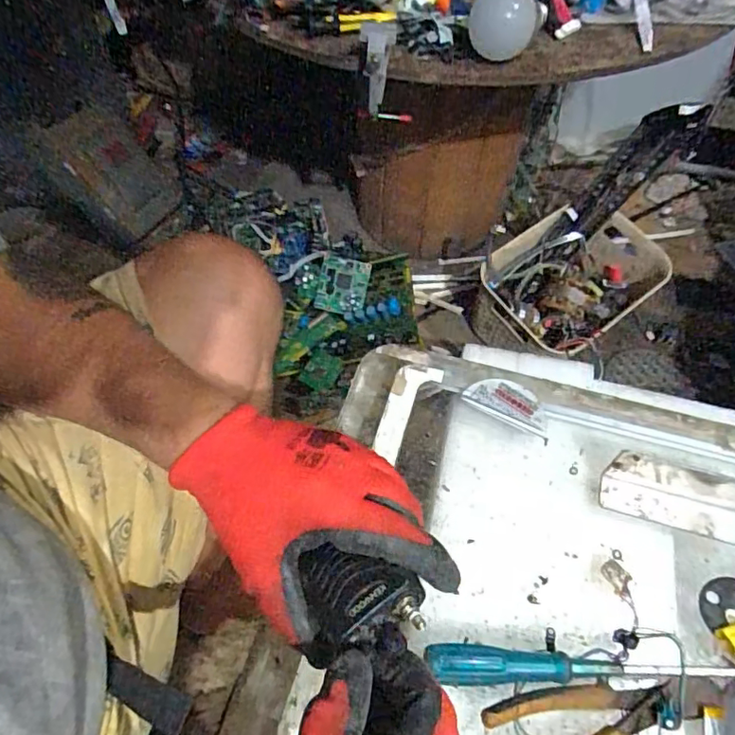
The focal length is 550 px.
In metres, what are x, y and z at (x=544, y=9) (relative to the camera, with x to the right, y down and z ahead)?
(0.185, -0.374, 0.588)

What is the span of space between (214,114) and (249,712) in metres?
1.200

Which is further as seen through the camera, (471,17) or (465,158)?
(465,158)

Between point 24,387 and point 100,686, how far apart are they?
0.190 metres

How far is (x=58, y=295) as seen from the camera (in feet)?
1.196

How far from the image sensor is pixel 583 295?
868 mm

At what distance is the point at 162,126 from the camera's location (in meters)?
1.312

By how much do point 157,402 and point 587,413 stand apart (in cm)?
40.8

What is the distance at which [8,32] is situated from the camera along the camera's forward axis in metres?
0.960

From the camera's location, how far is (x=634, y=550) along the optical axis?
1.514ft

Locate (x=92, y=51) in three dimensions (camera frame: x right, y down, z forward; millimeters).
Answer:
(-490, -562, 989)

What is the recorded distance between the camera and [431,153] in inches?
34.51

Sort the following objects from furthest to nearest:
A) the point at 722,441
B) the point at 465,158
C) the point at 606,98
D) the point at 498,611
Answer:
the point at 606,98
the point at 465,158
the point at 722,441
the point at 498,611

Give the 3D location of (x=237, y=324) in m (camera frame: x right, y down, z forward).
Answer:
(-0.104, -0.034, 0.436)

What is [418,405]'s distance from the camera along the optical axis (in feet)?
1.792

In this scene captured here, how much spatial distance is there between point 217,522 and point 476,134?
2.461 ft

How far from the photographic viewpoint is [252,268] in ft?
1.484

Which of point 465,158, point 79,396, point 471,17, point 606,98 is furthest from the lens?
point 606,98

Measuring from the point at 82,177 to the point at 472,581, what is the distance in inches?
39.43

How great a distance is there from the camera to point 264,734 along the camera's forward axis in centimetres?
38.5

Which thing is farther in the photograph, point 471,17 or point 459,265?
point 459,265

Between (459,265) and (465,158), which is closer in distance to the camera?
(465,158)

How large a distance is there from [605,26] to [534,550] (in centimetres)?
56.2
